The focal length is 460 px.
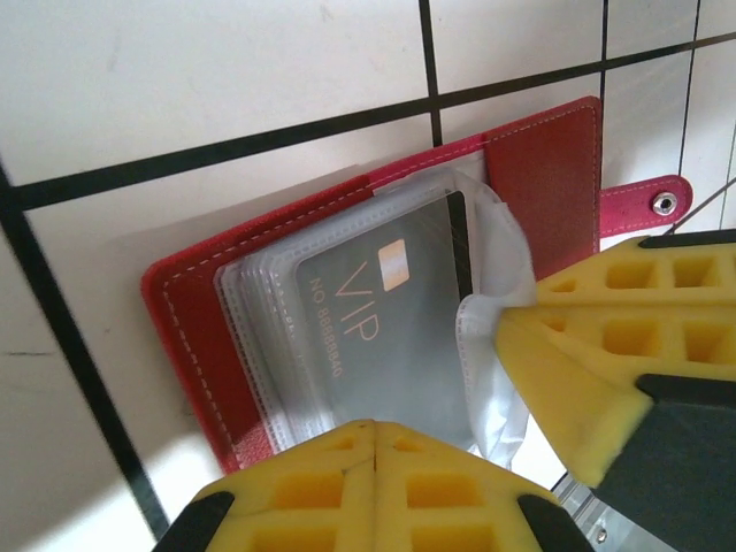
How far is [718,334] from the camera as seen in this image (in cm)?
8.5

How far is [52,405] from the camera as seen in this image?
3.18 inches

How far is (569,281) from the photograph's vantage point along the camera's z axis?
0.365 feet

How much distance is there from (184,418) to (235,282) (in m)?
0.033

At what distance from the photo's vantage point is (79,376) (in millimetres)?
83

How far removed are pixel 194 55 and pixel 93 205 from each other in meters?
0.033

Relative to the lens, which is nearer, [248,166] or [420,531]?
[420,531]

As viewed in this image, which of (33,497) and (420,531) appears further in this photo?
(33,497)

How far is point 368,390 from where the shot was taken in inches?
4.29

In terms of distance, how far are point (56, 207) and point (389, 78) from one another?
0.258 ft

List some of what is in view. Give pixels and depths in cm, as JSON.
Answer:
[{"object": "grey credit card", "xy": [380, 334], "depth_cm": 10.8}]

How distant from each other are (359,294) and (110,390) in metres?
0.053

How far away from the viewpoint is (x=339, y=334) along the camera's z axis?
0.326ft

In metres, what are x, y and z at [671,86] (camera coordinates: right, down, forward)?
(0.153, -0.096, 0.225)

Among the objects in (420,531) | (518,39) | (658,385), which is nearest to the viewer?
(420,531)

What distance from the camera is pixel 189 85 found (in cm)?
8.4

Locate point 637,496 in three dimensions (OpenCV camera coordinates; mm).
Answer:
(56, 45, 92)

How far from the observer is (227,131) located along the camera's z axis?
0.297 feet
